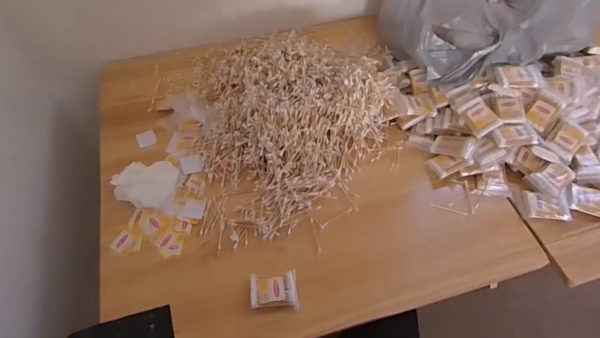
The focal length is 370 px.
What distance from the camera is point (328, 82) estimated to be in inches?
32.31

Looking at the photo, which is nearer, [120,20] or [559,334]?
[120,20]

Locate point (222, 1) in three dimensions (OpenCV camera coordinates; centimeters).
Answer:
(-18.6, -39.8, 89.0)

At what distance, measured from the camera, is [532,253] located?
27.49 inches

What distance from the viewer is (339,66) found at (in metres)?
0.85

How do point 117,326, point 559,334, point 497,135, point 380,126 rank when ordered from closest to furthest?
point 117,326, point 497,135, point 380,126, point 559,334

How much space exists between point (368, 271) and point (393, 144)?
0.29 metres

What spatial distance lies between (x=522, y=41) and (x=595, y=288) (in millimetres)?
860

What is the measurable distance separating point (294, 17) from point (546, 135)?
0.67m

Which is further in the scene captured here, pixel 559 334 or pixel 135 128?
pixel 559 334

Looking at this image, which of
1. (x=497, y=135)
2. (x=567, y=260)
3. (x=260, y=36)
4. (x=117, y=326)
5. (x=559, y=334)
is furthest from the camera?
(x=559, y=334)

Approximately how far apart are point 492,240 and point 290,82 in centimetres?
51.5

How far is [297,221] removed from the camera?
0.72 metres

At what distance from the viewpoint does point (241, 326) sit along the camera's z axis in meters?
0.61

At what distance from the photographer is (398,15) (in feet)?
2.94

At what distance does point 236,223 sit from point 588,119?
2.547 feet

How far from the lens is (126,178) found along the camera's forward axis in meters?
0.73

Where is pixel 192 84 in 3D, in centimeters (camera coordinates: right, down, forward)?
(-26.6, -20.7, 91.9)

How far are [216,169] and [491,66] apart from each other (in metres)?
0.63

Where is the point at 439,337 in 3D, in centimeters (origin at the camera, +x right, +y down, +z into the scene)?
(43.8, 52.8, 117.4)

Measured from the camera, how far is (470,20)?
2.750 feet

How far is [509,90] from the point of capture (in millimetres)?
795

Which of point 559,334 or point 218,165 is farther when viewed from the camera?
point 559,334
